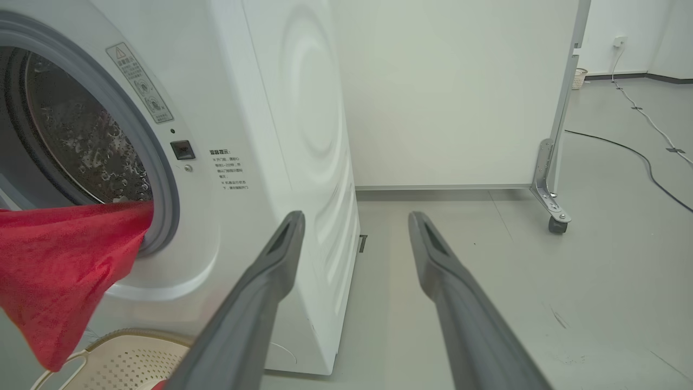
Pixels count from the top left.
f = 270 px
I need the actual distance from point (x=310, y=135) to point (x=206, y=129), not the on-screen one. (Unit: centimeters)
18.2 cm.
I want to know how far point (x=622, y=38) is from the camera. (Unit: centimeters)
215.5 cm.
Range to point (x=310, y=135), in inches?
16.2 in.
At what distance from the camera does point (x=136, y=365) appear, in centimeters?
51.6 cm.
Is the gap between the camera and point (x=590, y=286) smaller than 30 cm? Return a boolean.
False
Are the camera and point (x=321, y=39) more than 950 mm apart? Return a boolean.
False
